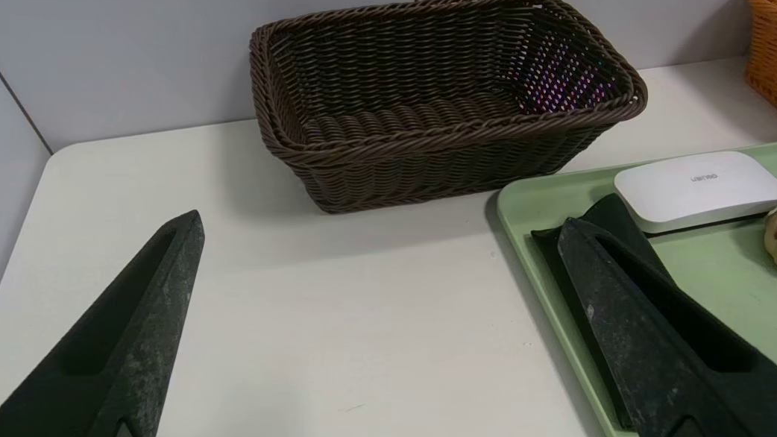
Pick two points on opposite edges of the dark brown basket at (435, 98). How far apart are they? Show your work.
True span ≈ 29.6 cm
Edges: (259, 122), (635, 70)
Span in the image = √((635 - 259)² + (122 - 70)²) = 380 px
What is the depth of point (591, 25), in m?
0.418
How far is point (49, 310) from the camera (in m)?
0.381
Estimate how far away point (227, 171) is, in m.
0.479
